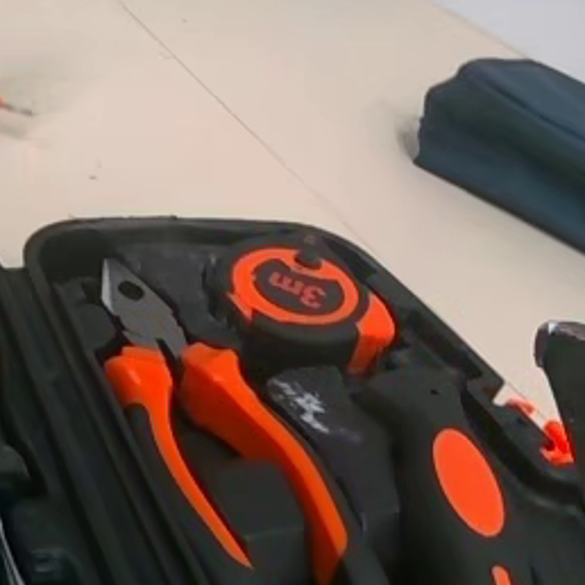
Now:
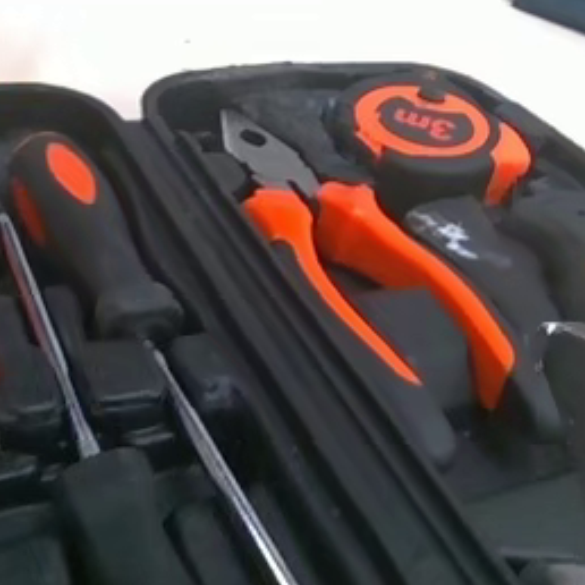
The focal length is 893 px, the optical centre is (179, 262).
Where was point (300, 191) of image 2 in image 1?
[167, 351]
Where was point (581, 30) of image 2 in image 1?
[474, 194]
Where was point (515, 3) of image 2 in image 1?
[417, 161]
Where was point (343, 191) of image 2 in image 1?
[209, 354]
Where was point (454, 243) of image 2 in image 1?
[309, 415]
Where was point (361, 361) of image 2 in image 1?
[195, 540]
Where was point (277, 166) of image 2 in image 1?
[149, 323]
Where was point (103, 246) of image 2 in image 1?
out of view
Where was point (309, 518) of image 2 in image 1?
out of view
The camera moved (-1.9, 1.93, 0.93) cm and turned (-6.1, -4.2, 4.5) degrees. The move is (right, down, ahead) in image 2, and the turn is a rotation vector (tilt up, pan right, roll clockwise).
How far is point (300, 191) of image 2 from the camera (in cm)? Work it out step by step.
In image 1: (167, 351)
Lens distortion: small
With the camera's turn undone = (167, 351) rotated by (6.1, 4.2, -4.5) degrees = (236, 254)
Shift in x = 236 - 300 = -64 px
Pixels from centre = 236 - 179 = 57 px
Depth = (focal length · move right - pixels from centre · move ahead) / shift = (893 · (-1.9) - 57 · 0.93) / (-64) = (-1696.7 - 53.01) / (-64) = -1749.71 / (-64) = 27.3 cm
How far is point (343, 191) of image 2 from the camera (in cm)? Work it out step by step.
In image 1: (209, 354)
Lens distortion: small
With the camera's turn undone = (209, 354) rotated by (6.1, 4.2, -4.5) degrees = (278, 254)
Shift in x = 278 - 343 = -65 px
Pixels from centre = 278 - 179 = 99 px
Depth = (focal length · move right - pixels from centre · move ahead) / shift = (893 · (-1.9) - 99 · 0.93) / (-65) = (-1696.7 - 92.07) / (-65) = -1788.77 / (-65) = 27.5 cm
